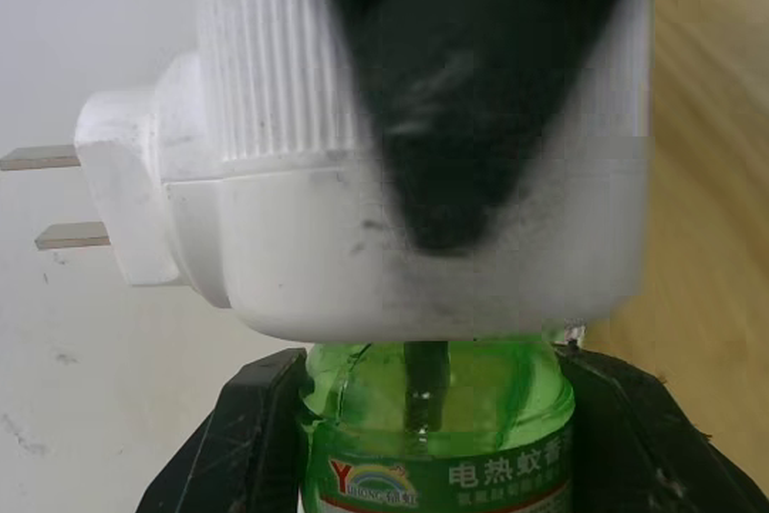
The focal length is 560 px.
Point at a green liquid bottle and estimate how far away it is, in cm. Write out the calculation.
Position in the image: (437, 502)
Edge pixels: (305, 476), (568, 471)
Apparent span = √((568 − 305)² + (476 − 471)²) = 263 px
Physical span ≈ 3.5 cm
Distance = focal length × physical span / apparent span = 560 × 3.5 / 263 = 7.5 cm
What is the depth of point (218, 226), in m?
0.068
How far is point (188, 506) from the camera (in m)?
0.061
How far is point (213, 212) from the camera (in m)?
0.066
